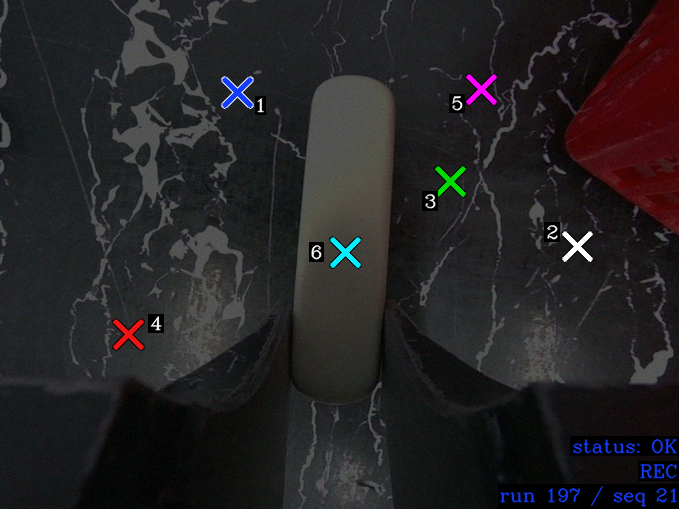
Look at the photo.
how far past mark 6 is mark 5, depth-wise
About 4.2cm further away.
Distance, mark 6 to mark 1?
My estimate is 9.1cm.
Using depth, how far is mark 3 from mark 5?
roughly 3.9cm
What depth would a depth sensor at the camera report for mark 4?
Roughly 17.4cm.
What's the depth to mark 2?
Its depth is about 17.1cm.
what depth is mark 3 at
Mark 3 sits about 17.0cm away.
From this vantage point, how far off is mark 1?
16.9cm or so.
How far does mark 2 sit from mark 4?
Roughly 19.1cm in a straight line.
